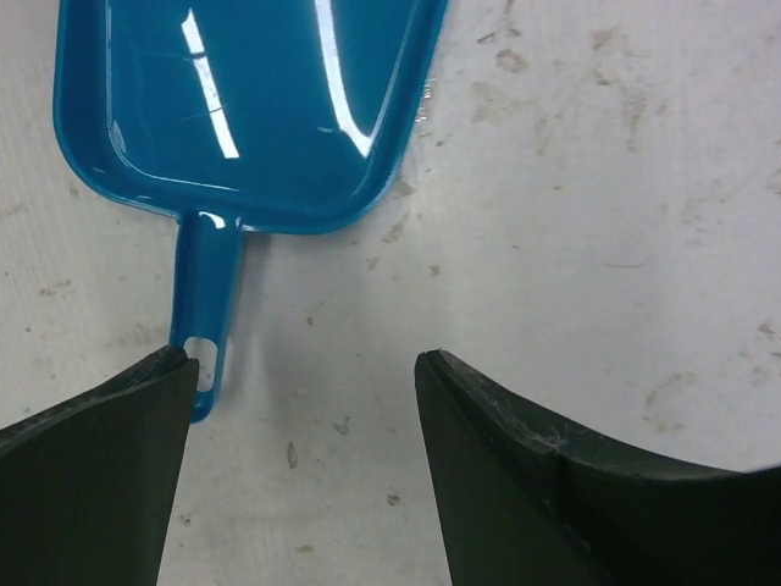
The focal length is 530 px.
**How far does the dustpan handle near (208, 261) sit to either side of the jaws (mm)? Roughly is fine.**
33 mm to the left to line up with the dustpan handle.

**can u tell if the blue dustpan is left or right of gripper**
It's left for the blue dustpan.

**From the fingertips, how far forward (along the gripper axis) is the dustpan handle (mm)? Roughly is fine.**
Around 44 mm to go.

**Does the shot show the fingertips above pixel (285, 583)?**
Yes.

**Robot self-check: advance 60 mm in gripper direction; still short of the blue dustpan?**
yes

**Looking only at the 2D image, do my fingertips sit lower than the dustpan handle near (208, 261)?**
Yes.

